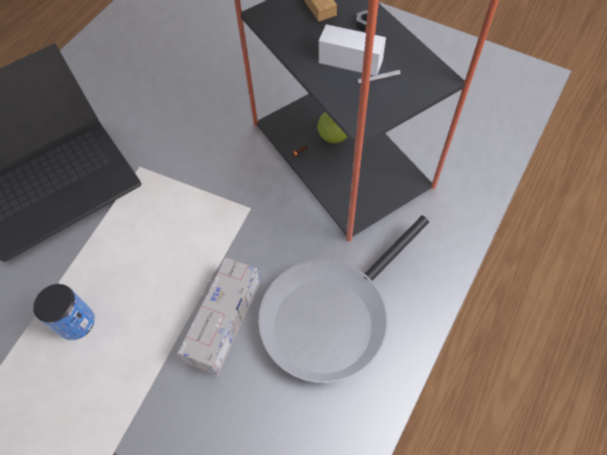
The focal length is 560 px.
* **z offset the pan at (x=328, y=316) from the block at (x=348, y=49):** 0.156 metres
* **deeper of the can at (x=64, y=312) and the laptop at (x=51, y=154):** The laptop
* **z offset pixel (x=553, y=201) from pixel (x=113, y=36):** 0.542 metres
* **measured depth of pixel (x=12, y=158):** 1.255 metres
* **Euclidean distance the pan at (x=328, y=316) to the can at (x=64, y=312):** 0.480 metres
